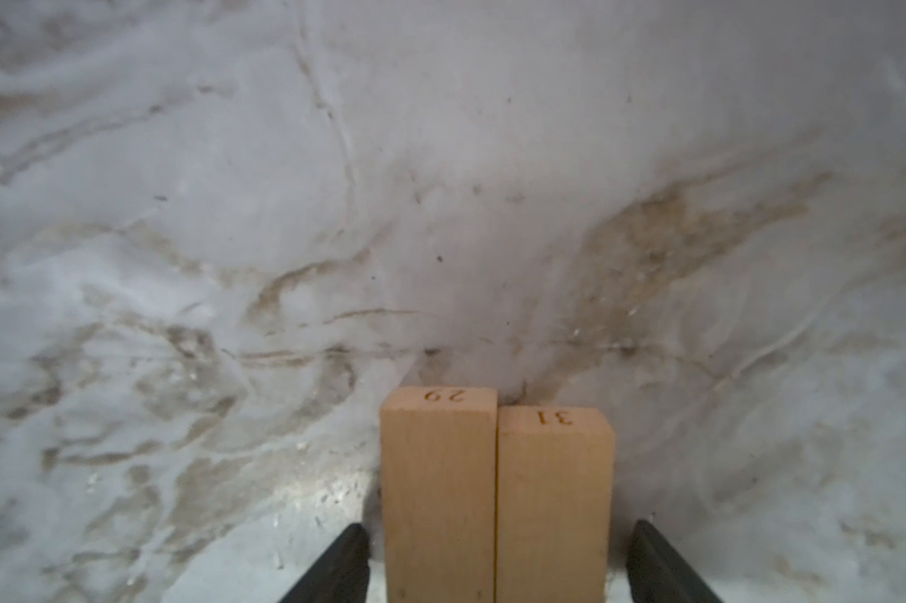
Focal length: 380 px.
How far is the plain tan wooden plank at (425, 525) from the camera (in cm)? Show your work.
Physical size ≈ 2.4 cm
Edges: (384, 525), (495, 525)
Size in the image = 495 − 384 = 111 px
Depth = focal length × physical size ÷ size in the image = 380 × 2.4 ÷ 111 = 8.2 cm
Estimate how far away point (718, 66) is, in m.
0.081
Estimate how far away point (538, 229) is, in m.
0.086
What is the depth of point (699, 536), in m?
0.098
